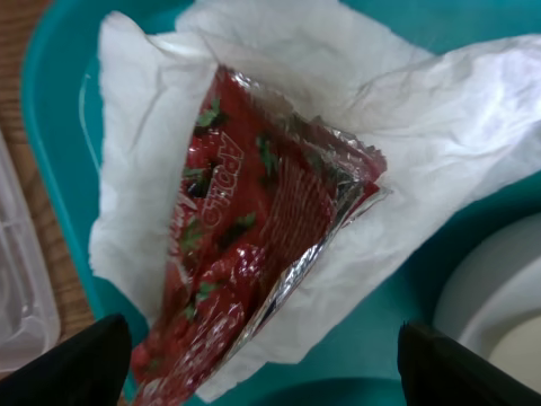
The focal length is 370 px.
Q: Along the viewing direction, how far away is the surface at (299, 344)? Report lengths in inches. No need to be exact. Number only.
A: 5
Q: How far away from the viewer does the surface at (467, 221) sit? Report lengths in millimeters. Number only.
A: 139
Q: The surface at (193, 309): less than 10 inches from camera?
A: Yes
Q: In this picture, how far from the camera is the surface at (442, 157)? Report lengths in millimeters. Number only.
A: 114
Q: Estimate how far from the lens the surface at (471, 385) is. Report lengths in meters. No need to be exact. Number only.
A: 0.06
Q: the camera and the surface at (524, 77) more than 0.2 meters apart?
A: No
